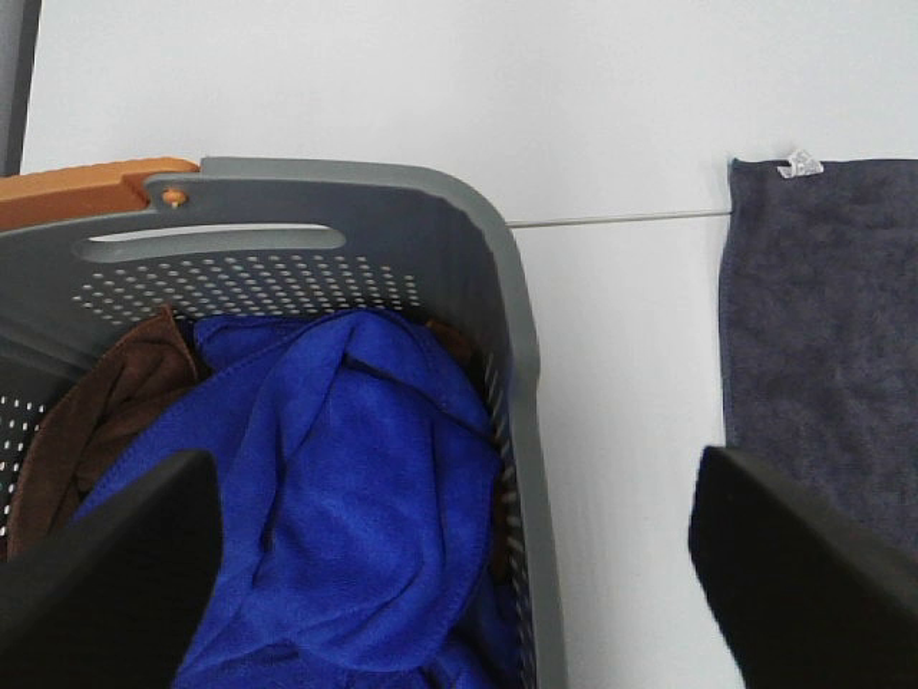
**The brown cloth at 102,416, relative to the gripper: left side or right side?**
Left, as far as I can tell.

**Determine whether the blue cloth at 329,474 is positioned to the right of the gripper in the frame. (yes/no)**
No

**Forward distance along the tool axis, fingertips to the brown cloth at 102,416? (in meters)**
0.231 meters more.

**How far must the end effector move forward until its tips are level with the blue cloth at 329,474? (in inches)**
7.9 inches in the pointing direction.

